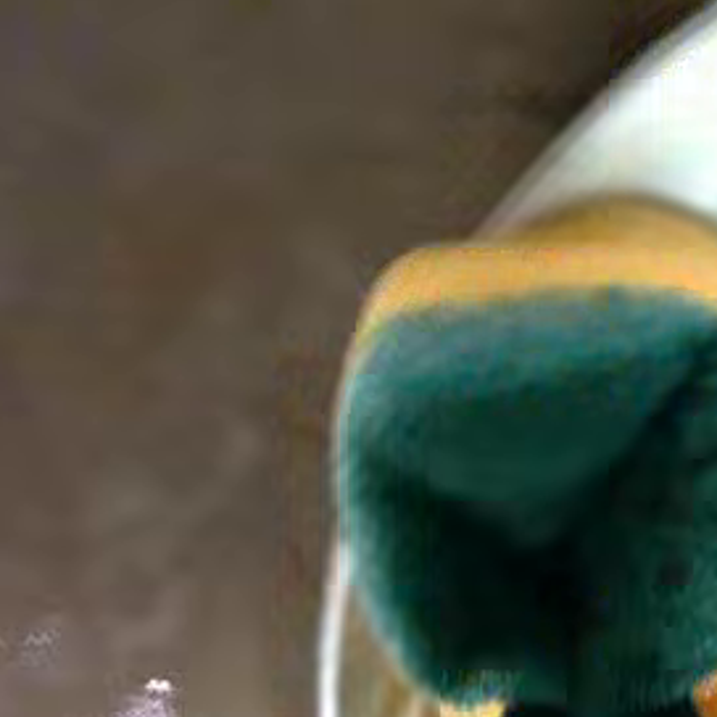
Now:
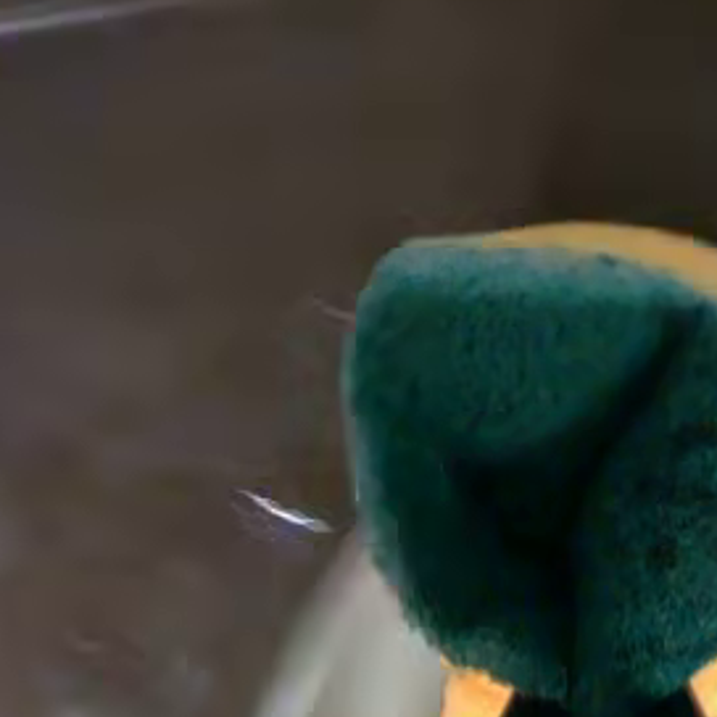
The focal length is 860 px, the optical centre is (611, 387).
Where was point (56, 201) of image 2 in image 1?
out of view
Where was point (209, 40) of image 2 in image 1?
out of view
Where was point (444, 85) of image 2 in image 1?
out of view
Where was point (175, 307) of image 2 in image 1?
[258, 0]
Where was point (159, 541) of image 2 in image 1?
[250, 309]
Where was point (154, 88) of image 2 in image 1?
out of view
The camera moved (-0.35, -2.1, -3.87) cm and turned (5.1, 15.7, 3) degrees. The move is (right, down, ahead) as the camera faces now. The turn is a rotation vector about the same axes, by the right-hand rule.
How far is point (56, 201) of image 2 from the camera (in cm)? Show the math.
Same point in image 1: out of view, so can't triangulate
Estimated depth ≈ 11.8 cm
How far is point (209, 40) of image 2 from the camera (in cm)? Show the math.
Same point in image 1: out of view, so can't triangulate
Estimated depth ≈ 11.8 cm
